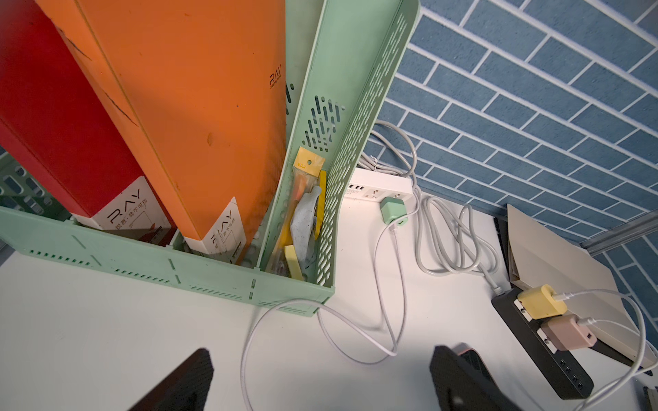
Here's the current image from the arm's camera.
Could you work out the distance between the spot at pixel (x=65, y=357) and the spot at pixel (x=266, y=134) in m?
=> 0.291m
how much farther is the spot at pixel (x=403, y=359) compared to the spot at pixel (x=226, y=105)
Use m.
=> 0.111m
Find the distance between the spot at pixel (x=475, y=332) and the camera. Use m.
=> 0.372m
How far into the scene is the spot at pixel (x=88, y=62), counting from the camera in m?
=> 0.108m
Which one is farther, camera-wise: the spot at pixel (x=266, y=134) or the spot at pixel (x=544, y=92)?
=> the spot at pixel (x=544, y=92)
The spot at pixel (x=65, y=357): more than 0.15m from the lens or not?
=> yes
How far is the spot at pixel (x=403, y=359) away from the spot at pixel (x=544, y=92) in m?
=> 0.469m
